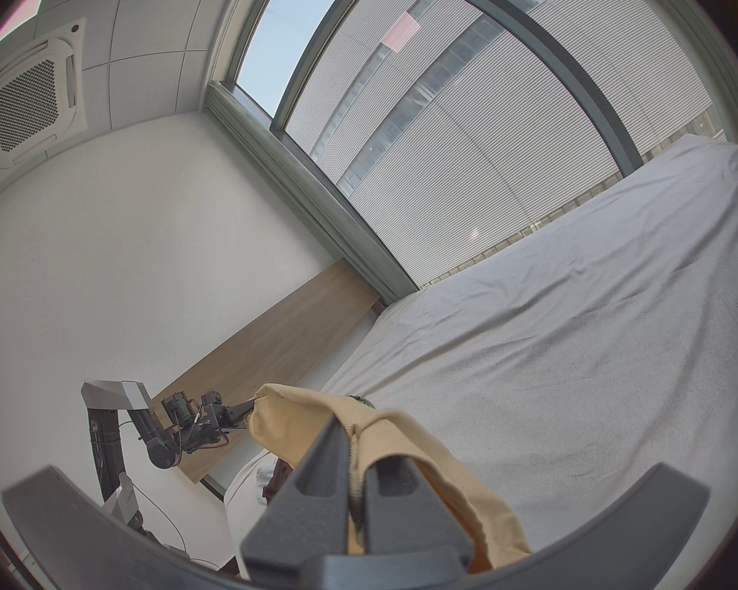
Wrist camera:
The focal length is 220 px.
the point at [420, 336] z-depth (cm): 82.6
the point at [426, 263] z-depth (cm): 138.8
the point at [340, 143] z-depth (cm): 126.3
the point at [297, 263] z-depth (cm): 141.9
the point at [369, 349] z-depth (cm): 108.0
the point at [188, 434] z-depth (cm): 32.9
